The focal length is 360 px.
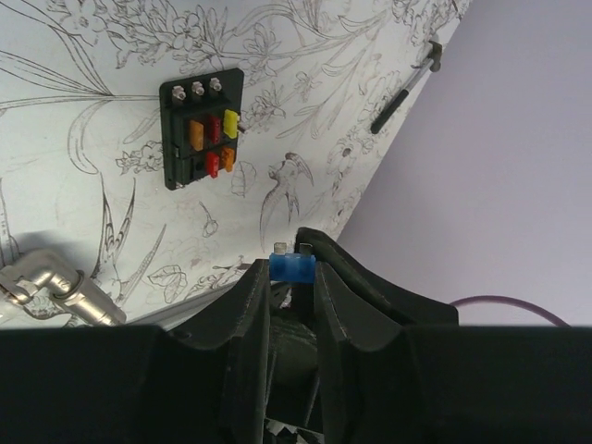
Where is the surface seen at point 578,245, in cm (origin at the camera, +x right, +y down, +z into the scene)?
(42.0, 3.3, 53.4)

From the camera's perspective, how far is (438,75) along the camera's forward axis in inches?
23.98

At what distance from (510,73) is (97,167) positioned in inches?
23.35

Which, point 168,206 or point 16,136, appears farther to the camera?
point 168,206

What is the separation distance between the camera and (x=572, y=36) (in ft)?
1.665

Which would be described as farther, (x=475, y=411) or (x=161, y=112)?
(x=161, y=112)

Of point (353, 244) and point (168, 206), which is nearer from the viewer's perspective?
point (168, 206)

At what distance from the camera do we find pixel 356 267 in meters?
0.183

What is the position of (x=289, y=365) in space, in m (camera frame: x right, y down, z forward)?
(-0.003, 0.071, 0.179)

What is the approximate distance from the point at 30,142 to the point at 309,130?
0.273 metres

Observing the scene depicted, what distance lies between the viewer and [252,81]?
293 millimetres

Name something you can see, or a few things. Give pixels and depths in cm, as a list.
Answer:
- small blue fuse (291, 269): 14.9 cm
- dark handle (405, 93): 53.8 cm
- fuse box (203, 129): 23.9 cm
- shiny metal fitting (50, 282): 22.3 cm

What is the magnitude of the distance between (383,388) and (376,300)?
0.465 feet

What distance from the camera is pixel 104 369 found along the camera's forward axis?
33 mm

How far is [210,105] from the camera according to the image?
0.818 feet

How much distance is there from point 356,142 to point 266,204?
18.5cm

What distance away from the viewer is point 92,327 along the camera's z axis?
3.5 centimetres

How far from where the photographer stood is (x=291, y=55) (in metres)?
0.310
